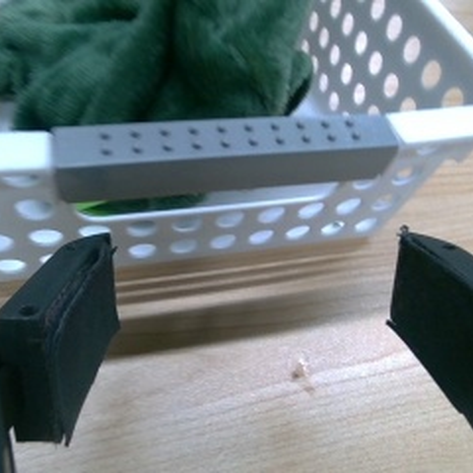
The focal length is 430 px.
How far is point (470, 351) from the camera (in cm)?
7.6
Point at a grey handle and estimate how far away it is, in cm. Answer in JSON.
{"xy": [227, 154], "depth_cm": 9.4}
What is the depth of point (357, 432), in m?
0.137
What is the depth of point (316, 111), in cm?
21.4
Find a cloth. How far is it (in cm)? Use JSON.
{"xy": [158, 54], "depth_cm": 13.9}
